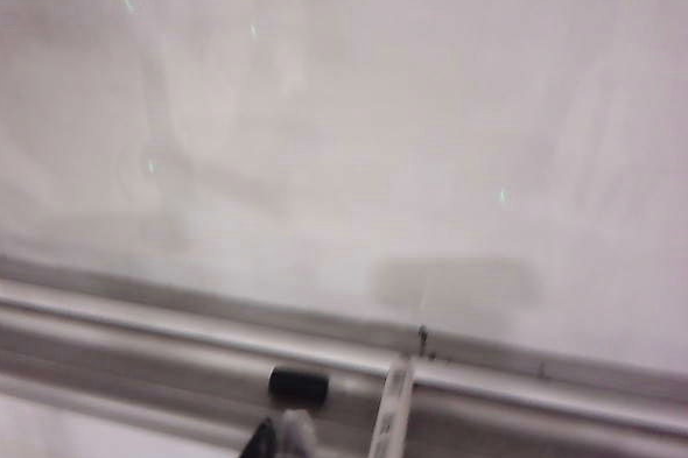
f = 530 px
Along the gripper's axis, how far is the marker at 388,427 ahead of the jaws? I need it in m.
0.106
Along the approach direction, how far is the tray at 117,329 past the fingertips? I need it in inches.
8.1
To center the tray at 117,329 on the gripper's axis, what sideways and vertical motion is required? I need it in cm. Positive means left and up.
[13.3, -16.4]
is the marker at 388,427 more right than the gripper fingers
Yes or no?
Yes
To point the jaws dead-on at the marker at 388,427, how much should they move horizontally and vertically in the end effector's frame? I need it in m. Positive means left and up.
[-0.039, -0.134]
